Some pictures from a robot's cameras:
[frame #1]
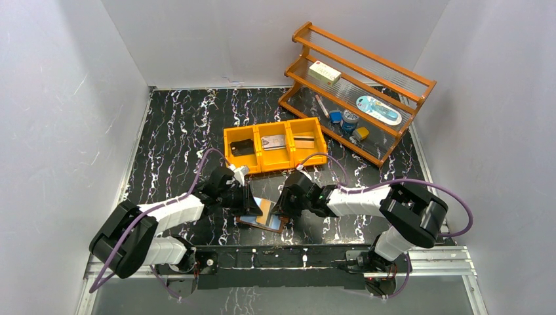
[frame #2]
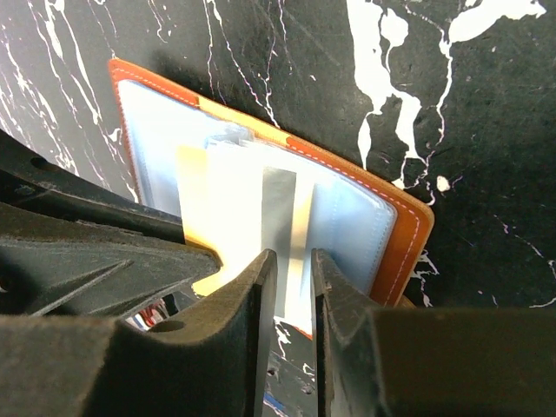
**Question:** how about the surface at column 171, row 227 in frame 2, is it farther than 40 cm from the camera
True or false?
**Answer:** false

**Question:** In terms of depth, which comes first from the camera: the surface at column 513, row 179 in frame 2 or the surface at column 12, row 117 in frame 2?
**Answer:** surface at column 513, row 179 in frame 2

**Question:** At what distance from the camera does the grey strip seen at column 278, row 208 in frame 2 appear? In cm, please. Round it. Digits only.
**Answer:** 15

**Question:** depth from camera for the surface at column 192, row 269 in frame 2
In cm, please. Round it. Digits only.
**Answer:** 17

